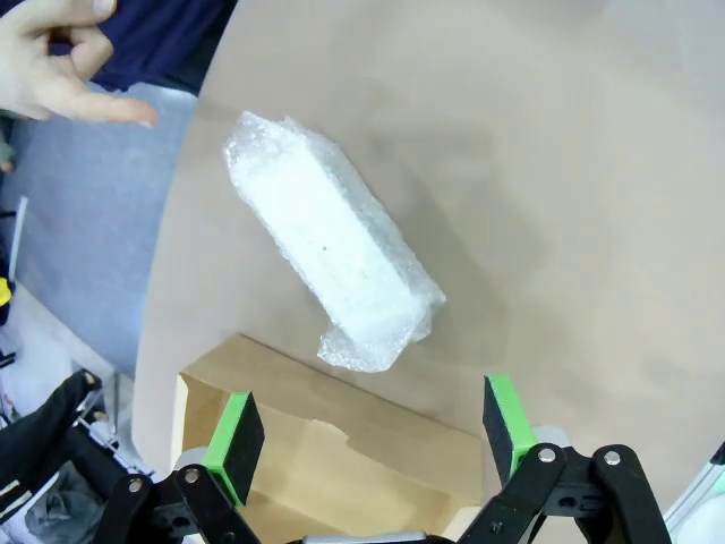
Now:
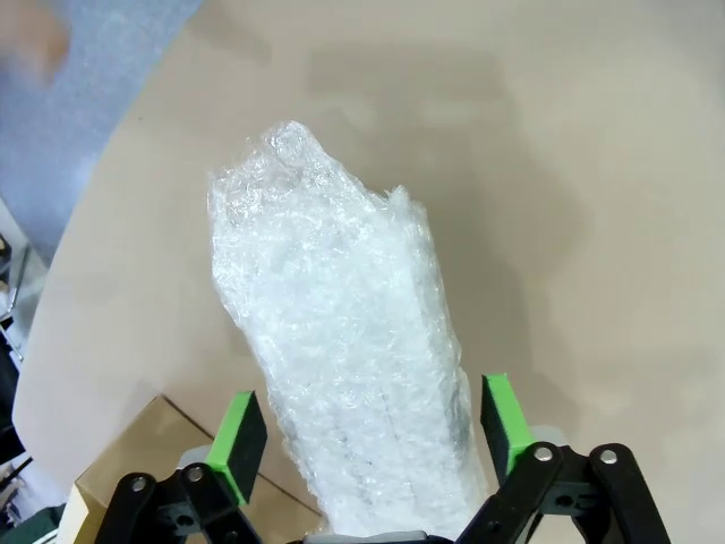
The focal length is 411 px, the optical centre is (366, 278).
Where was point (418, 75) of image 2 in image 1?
[311, 88]
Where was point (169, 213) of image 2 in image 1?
[217, 210]
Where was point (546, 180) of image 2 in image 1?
[393, 106]
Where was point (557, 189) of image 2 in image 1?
[401, 107]
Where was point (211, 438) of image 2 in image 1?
[275, 352]
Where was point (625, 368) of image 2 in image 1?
[506, 188]
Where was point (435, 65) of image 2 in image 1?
[317, 80]
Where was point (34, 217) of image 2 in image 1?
[114, 344]
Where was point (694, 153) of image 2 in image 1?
[475, 46]
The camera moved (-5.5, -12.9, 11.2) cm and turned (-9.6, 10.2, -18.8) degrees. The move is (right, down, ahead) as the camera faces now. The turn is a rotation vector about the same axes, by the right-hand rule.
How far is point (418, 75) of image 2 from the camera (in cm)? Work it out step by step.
Match in image 1: (311, 88)
Lens distortion: too large to triangulate
Depth: about 15.1 cm
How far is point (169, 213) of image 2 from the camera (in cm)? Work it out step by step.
Match in image 1: (217, 210)
Lens distortion: too large to triangulate
Depth: about 18.7 cm
